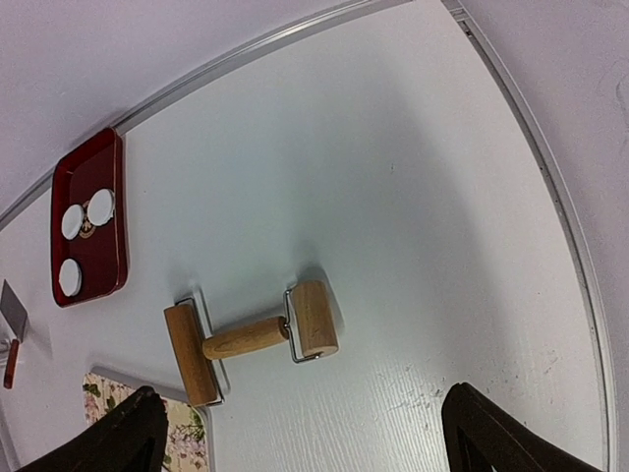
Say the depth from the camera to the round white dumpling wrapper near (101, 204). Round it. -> 40 cm, roughly.
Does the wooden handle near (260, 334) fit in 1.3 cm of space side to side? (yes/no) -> no
